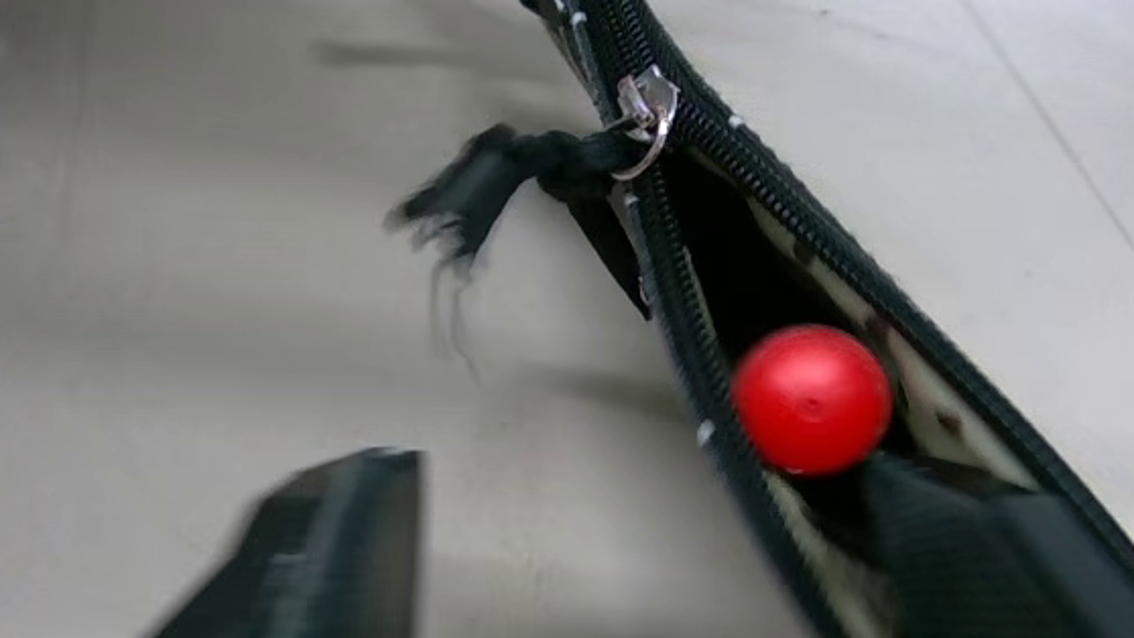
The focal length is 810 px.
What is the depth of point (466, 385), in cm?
19.7
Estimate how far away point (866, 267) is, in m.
0.14
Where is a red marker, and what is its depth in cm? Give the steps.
Location: (813, 395)
Opposite edges: (779, 331), (846, 465)
Span in pixels = √((846 - 779)² + (465 - 331)²) = 150 px
True span ≈ 2.5 cm
Depth = focal length × true span / span in pixels = 810 × 2.5 / 150 = 13.5 cm
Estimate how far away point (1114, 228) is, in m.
0.33
